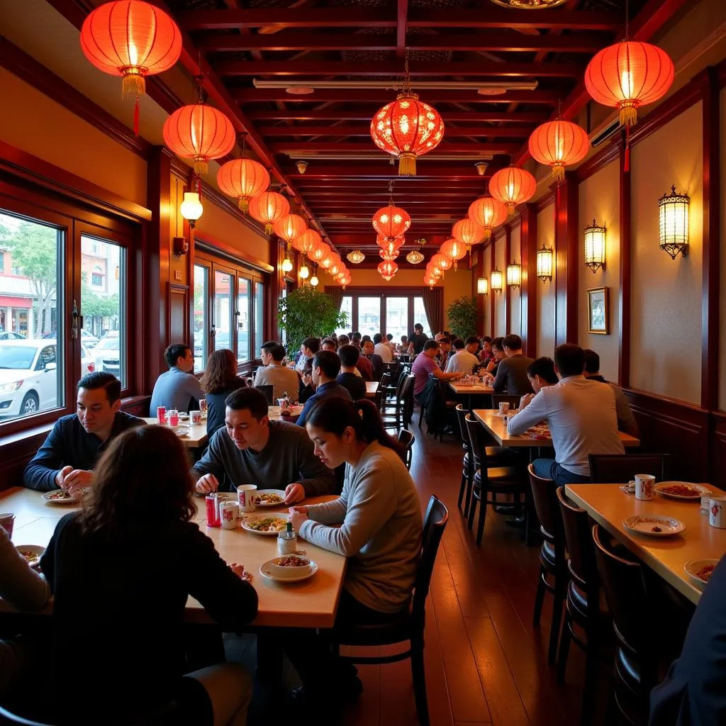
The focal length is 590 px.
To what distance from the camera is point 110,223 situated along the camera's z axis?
16.3 feet

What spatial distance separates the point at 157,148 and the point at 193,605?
4.90m

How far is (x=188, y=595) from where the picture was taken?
66.4 inches

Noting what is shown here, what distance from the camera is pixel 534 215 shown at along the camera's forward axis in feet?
30.3

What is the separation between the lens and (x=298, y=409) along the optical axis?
5406 mm

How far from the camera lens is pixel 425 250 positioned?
55.3 feet

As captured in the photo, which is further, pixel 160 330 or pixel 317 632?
pixel 160 330

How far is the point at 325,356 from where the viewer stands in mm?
4512

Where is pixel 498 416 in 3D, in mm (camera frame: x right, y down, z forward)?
(1190, 472, 5219)

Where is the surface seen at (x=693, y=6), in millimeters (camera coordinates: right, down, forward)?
(2375, -2569, 4262)

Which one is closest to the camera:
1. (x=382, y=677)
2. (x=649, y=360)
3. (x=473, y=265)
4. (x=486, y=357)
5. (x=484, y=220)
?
(x=382, y=677)

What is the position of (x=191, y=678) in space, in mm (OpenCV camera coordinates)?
(-459, 846, 1587)

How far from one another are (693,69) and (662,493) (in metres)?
3.25

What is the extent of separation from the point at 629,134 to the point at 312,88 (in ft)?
9.97

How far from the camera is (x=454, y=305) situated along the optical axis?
14.9m

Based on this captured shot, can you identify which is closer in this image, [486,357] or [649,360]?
[649,360]

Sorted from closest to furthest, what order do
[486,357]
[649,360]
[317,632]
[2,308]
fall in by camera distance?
[317,632] → [2,308] → [649,360] → [486,357]

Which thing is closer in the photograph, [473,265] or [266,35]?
[266,35]

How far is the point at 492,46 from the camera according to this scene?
4.67m

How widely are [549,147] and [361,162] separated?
14.1ft

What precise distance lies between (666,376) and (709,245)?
49.6 inches

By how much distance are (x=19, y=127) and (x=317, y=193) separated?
716 cm

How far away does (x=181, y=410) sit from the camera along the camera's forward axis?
5082 millimetres
